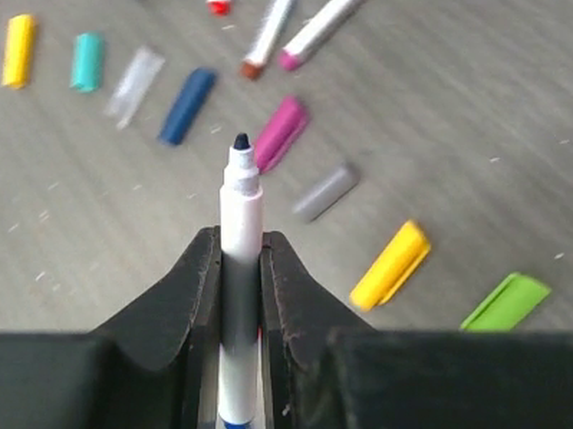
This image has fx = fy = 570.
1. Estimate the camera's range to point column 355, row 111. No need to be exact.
26 centimetres
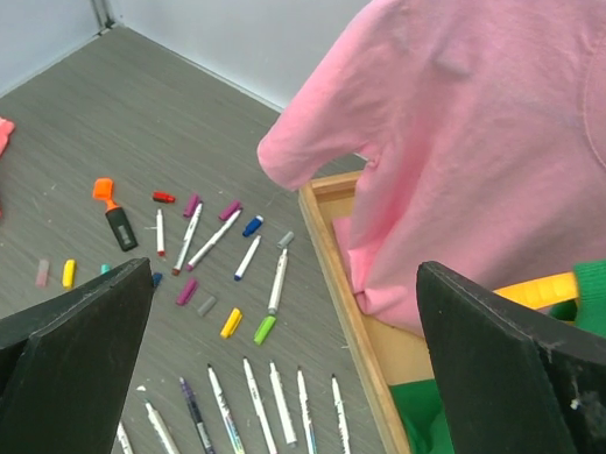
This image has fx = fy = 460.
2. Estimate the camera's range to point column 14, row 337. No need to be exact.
8 centimetres
